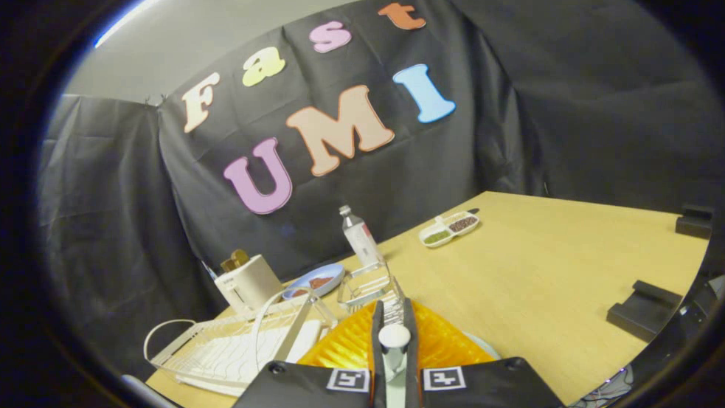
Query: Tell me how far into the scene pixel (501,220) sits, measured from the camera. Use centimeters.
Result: about 50.5 cm
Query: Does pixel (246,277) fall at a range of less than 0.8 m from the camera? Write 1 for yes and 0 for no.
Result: 1
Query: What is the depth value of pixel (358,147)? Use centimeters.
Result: about 92.6 cm
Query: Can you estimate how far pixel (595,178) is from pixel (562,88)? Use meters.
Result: about 0.419 m
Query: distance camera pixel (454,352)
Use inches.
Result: about 3.0 in
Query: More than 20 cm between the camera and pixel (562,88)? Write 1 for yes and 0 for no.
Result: 1
